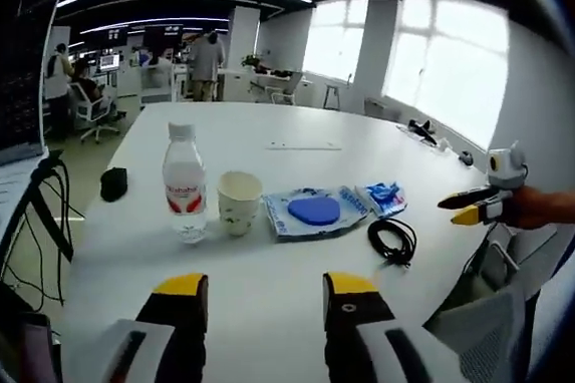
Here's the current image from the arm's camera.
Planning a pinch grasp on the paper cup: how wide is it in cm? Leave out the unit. 5.8
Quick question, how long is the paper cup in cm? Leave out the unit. 9.9
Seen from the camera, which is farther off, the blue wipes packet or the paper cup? blue wipes packet
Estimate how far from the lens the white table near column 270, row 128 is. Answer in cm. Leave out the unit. 78.1
